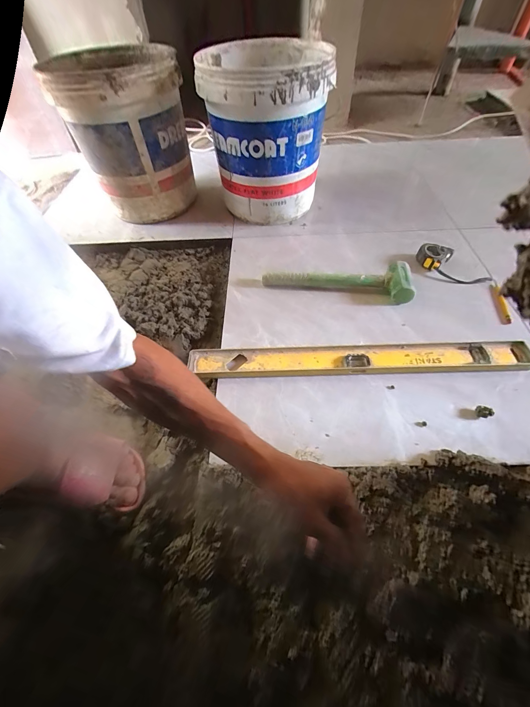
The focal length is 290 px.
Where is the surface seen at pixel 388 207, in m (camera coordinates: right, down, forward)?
(0.411, -0.484, 0.960)

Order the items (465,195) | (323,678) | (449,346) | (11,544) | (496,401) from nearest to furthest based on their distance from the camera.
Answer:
1. (323,678)
2. (11,544)
3. (496,401)
4. (449,346)
5. (465,195)

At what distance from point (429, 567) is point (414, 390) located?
0.253 metres

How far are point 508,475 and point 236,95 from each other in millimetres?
776

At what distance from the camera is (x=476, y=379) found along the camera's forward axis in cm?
50.3

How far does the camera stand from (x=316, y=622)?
0.321 m

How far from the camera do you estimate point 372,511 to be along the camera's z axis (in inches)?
14.96

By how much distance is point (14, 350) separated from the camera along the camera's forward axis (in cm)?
21.3

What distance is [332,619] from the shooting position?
32.1cm

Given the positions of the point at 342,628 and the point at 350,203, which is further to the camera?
the point at 350,203

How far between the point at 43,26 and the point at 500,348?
1.825 meters

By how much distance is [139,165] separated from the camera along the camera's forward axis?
28.42 inches

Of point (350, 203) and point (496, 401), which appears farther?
point (350, 203)

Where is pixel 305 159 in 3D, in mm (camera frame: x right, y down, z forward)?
(98, -466, 694)

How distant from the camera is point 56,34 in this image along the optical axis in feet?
3.580

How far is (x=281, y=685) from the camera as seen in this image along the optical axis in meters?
0.288

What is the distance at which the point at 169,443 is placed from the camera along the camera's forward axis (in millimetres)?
494

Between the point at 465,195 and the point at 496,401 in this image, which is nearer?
the point at 496,401

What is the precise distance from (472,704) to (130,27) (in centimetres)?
185.4

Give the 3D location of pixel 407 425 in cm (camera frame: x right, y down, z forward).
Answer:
(23.0, 11.5, 46.4)

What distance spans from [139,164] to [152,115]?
110 millimetres

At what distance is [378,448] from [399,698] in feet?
0.838

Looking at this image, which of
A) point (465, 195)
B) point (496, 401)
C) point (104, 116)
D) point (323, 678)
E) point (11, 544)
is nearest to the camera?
point (323, 678)
